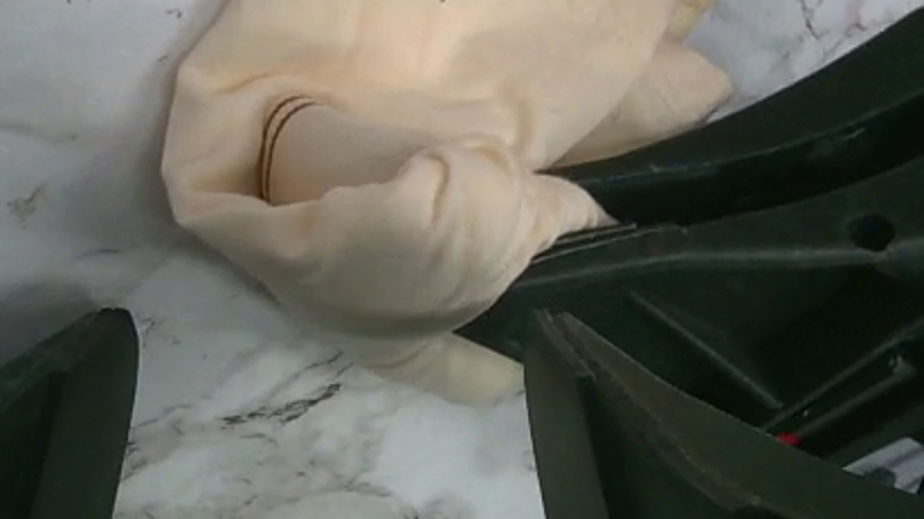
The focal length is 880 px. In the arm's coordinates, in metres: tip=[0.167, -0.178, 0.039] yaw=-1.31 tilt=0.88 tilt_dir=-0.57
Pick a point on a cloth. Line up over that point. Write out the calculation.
Cloth: pixel (468, 7)
Where the gripper would land: (303, 320)
Offset right in the image: about 0.045 m
Offset up in the image: about 0.050 m
Image right, in the arm's axes = (cos(yaw), sin(yaw)) = (cos(-1.31), sin(-1.31)) = (0.258, -0.966)
Image up, in the arm's axes = (-sin(yaw), cos(yaw)) = (0.966, 0.258)
Move = offset right * image right + offset up * image up = 0.045 * (0.258, -0.966) + 0.050 * (0.966, 0.258) = (0.060, -0.031) m
Goal = tip + move = (0.167, -0.178) + (0.060, -0.031) = (0.227, -0.209) m
Distance to move = sqrt(0.060^2 + (-0.031)^2) = 0.068 m
Already lined up (within 0.02 m)? 0.068 >= 0.02, so no
